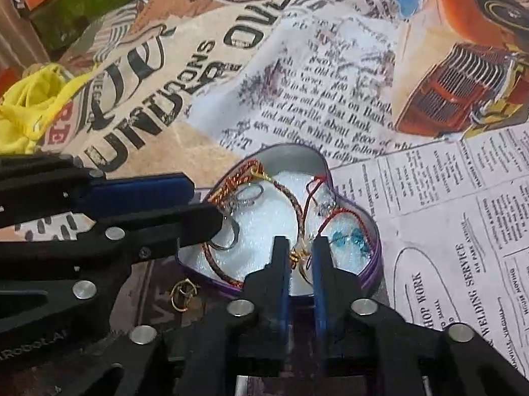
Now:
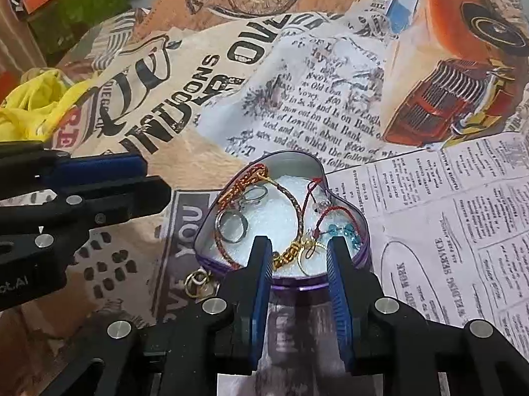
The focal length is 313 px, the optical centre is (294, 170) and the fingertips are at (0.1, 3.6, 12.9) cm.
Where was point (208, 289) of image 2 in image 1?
[196, 302]
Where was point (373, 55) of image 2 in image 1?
[382, 37]
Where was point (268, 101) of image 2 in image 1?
[266, 88]
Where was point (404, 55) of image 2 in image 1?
[416, 38]
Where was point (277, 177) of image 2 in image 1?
[275, 174]
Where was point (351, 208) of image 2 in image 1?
[359, 210]
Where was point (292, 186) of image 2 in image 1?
[291, 184]
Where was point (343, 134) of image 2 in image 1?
[351, 124]
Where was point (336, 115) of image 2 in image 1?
[343, 103]
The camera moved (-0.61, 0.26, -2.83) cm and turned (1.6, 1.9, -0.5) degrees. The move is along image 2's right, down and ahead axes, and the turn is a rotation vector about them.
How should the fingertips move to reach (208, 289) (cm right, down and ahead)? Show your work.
Match in image 1: (196, 302)
Lens distortion: too large to triangulate
Depth ≈ 18.3 cm
Right of the camera ≈ -5.4 cm
Down from the camera ≈ 7.6 cm
From the fingertips = (right, down, depth) - fingertips = (-5.4, 7.6, 18.3) - (0.1, 3.6, 12.9) = (-5.5, 4.0, 5.4) cm
If I closed now, would that point be between the fingertips? no
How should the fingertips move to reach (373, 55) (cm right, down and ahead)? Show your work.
Match in image 1: (382, 37)
Lens distortion: too large to triangulate
Depth ≈ 29.0 cm
Right of the camera ≈ 7.9 cm
Down from the camera ≈ -11.5 cm
From the fingertips = (right, down, depth) - fingertips = (7.9, -11.5, 29.0) - (0.1, 3.6, 12.9) = (7.8, -15.1, 16.1) cm
If I closed now, would that point be between the fingertips? no
